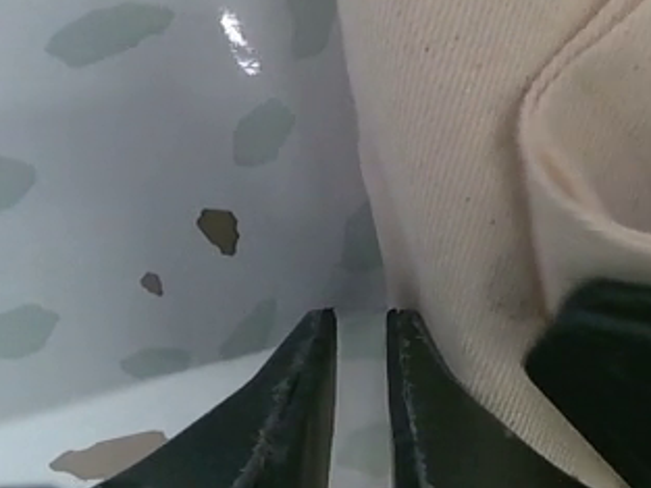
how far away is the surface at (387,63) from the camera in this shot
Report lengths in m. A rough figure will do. It's about 0.12 m away.
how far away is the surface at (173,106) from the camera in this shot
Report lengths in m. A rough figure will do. It's about 0.12 m away.
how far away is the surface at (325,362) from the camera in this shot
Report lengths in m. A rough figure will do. It's about 0.13 m away.
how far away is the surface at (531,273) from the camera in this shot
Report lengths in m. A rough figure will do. It's about 0.12 m away.
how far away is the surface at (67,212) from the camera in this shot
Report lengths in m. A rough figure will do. It's about 0.13 m away.
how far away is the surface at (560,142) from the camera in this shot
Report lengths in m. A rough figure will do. It's about 0.12 m away.
